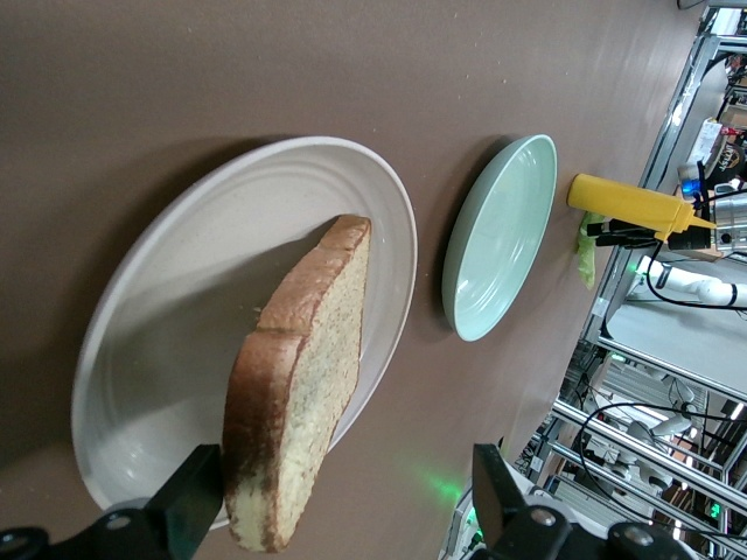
- What's the depth of the mint-green plate near <502, 222> in this frame? (Unit: cm) Digits only.
= 44.3
- Estimate depth: the bread near <294, 376>. (Unit: cm) Digits only.
= 14.8
- State the lateral offset of the mint-green plate near <502, 222> with respect to the gripper tips. (Unit: cm) Digits only. Positive means right.
= 13.2
- The gripper should point straight at the bread near <294, 376>. How far must it move in each in-plane direction? (Unit: cm) Digits only. Use signs: + is right and up.
= [-1.7, 3.4]
